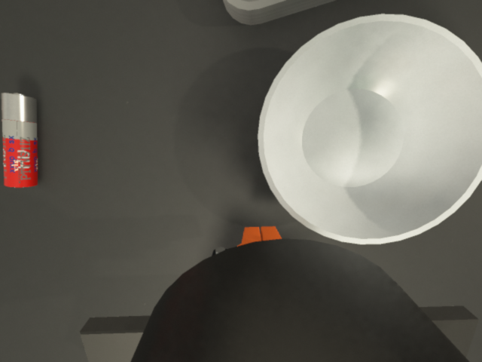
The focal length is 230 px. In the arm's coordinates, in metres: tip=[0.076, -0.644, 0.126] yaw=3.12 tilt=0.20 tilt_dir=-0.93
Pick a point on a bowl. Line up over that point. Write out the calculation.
Bowl: pixel (374, 129)
Where the gripper would land: (261, 223)
Error right in the image ~ 0.072 m
Error up in the image ~ 0.063 m
Image right, in the arm's axes = (cos(yaw), sin(yaw)) = (cos(3.12), sin(3.12)) = (-1.000, 0.022)
Image up, in the arm's axes = (-sin(yaw), cos(yaw)) = (-0.022, -1.000)
Move = error right * image right + error up * image up = 0.072 * (-1.000, 0.022) + 0.063 * (-0.022, -1.000) = (-0.073, -0.061) m
New position = tip + move = (0.076, -0.644) + (-0.073, -0.061) = (0.003, -0.705) m
Length of the move = sqrt((-0.073)**2 + (-0.061)**2) = 0.095 m
Lined up before moving (within 0.02 m)? 0.095 >= 0.02, so no
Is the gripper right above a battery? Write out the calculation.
Battery: pixel (19, 139)
Where the gripper would land: (261, 223)
Error right in the image ~ -0.168 m
Error up in the image ~ 0.064 m
Image right, in the arm's axes = (cos(yaw), sin(yaw)) = (cos(3.12), sin(3.12)) = (-1.000, 0.022)
Image up, in the arm's axes = (-sin(yaw), cos(yaw)) = (-0.022, -1.000)
Move = error right * image right + error up * image up = -0.168 * (-1.000, 0.022) + 0.064 * (-0.022, -1.000) = (0.167, -0.068) m
New position = tip + move = (0.076, -0.644) + (0.167, -0.068) = (0.243, -0.712) m
Length of the move = sqrt(0.167**2 + (-0.068)**2) = 0.180 m
Lined up (within 0.02 m)? 0.180 >= 0.02, so no
